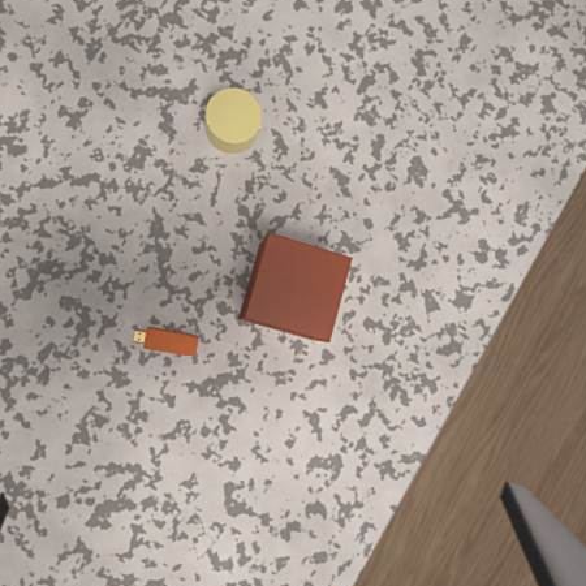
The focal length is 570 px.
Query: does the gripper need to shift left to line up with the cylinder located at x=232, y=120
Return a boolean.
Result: true
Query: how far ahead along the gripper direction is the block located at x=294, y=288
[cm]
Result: 19.5 centimetres
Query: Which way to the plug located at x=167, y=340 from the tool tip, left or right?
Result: left
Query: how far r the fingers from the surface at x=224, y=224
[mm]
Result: 269 millimetres
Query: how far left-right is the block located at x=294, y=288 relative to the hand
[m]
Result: right 0.022 metres
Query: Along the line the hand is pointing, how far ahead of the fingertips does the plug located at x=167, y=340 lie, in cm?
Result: 20.5 centimetres
